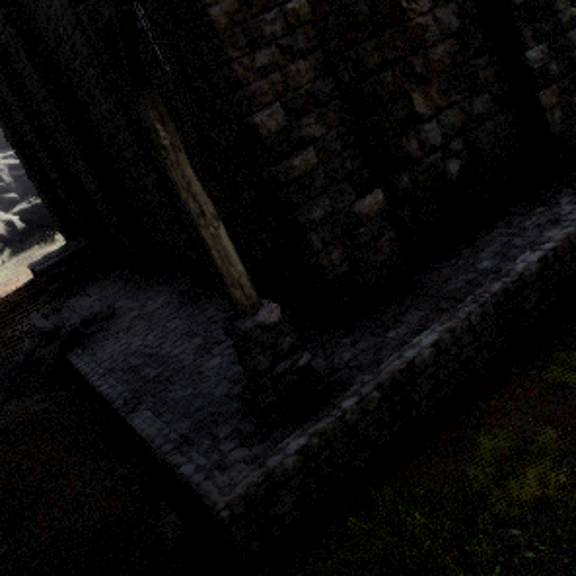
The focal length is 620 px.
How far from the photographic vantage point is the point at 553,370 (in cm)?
706

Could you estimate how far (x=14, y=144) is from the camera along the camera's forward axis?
23894mm

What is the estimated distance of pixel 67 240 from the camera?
25.6m

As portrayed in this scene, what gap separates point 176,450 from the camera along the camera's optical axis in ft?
24.2

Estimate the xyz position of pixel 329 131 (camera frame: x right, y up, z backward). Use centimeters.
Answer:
(54, 208, -818)

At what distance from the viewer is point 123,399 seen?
9517 millimetres

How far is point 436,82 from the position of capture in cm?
931

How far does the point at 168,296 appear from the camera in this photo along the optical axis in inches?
564

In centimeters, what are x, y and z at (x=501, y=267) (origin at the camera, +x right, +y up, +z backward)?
(281, 29, -833)

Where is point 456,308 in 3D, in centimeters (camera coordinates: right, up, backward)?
(203, -23, -760)

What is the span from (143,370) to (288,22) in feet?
20.0

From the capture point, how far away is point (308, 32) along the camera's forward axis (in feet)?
25.8

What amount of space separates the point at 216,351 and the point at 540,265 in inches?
195

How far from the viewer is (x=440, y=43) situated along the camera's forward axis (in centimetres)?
928
